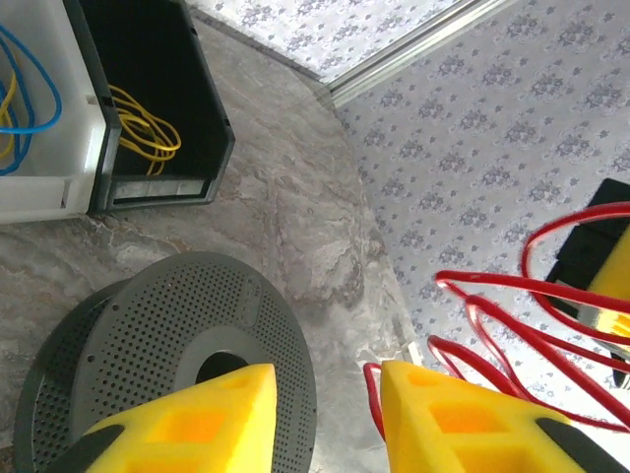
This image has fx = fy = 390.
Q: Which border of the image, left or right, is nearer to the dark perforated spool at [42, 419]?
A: left
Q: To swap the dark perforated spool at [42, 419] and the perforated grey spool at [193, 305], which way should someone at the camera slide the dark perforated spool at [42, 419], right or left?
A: right
